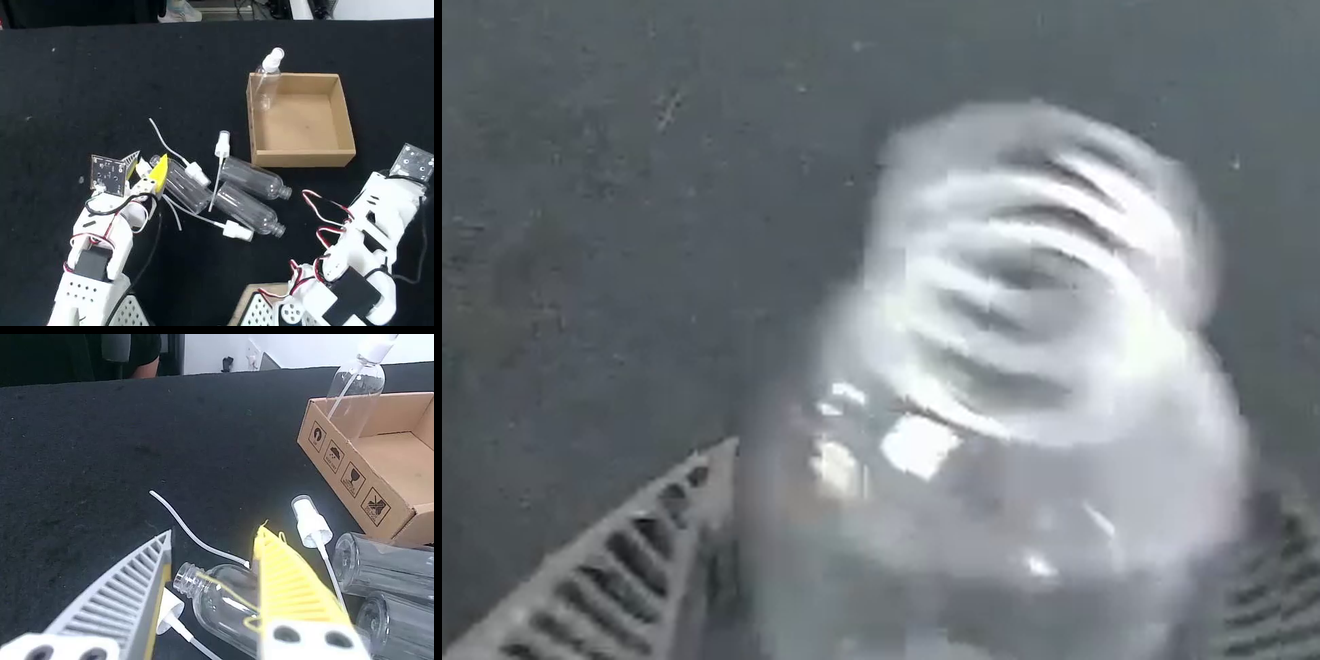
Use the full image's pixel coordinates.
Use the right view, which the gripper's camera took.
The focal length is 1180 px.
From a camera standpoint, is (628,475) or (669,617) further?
(628,475)

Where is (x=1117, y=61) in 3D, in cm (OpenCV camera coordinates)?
(5.0, -5.7, 24.8)

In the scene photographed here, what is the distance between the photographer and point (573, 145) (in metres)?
0.21

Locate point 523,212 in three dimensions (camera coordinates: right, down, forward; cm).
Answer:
(-6.0, -2.0, 20.1)

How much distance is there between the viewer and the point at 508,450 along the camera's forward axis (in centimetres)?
17.8

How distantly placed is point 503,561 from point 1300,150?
176mm

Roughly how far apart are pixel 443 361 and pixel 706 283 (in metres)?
0.04

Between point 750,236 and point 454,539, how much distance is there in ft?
0.23

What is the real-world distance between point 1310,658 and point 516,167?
0.16 meters

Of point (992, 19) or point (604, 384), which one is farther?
point (992, 19)

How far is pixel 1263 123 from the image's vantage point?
9.80 inches

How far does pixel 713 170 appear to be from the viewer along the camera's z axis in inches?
8.38

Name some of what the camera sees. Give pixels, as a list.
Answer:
- clear uncapped bottle [984, 492]

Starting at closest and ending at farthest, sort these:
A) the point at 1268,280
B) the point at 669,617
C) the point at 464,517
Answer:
1. the point at 669,617
2. the point at 464,517
3. the point at 1268,280

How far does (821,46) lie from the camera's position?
0.768 feet

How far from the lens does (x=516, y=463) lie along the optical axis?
17.7cm

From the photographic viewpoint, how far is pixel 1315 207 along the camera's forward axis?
240 mm

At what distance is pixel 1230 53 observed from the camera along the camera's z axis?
257mm
